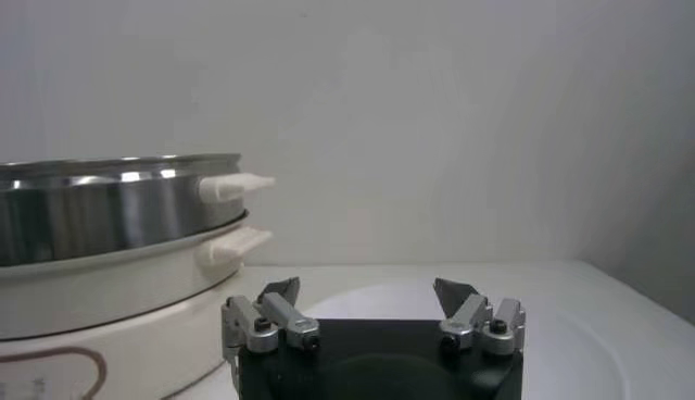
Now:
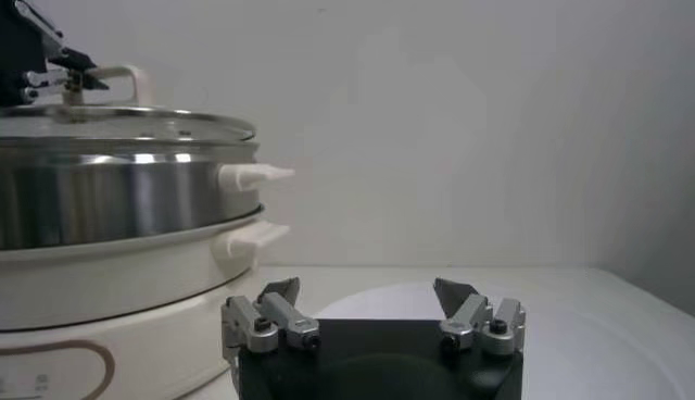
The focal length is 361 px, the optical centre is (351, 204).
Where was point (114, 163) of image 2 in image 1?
[101, 182]
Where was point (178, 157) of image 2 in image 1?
[163, 173]
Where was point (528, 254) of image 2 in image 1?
[511, 250]
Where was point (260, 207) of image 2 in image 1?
[244, 212]
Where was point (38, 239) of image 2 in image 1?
[31, 256]
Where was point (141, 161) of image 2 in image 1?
[127, 179]
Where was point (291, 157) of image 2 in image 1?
[280, 160]
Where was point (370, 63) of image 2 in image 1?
[354, 67]
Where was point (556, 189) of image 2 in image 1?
[537, 187]
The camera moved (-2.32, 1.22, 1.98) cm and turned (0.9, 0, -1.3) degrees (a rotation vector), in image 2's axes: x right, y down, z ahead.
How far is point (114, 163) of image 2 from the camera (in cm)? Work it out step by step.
Same point in image 1: (101, 182)
Lens distortion: small
With the camera's turn undone = (101, 182) rotated by (-0.9, 0, 1.3) degrees = (102, 182)
Disparity in y = 182 - 163 = 19 px
Pixels from centre = 182 - 204 = -22 px
Depth = (focal length * move down - pixels from centre * move ahead) / disparity = (361 * 1.22 - (-22) * 1.98) / 19 = (440.42 - (-43.56)) / 19 = 483.98 / 19 = 25.5 cm
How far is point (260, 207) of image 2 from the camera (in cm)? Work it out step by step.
Same point in image 1: (244, 212)
Lens distortion: small
With the camera's turn undone = (244, 212) rotated by (-0.9, 0, 1.3) degrees = (244, 215)
Disparity in x = 244 - 260 = -16 px
Pixels from centre = 244 - 351 = -107 px
Depth = (focal length * move right - pixels from centre * move ahead) / disparity = (361 * (-2.32) - (-107) * 1.98) / (-16) = (-837.52 - (-211.86)) / (-16) = -625.66 / (-16) = 39.1 cm
